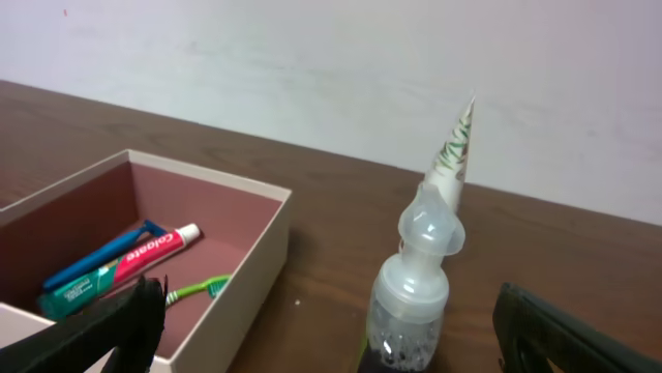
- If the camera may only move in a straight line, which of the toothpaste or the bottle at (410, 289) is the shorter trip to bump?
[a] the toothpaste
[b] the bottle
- b
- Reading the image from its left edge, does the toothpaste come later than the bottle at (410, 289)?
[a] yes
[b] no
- b
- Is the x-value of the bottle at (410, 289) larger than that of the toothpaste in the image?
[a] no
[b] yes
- b
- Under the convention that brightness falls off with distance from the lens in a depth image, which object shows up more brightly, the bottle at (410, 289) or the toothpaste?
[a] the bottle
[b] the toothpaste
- a
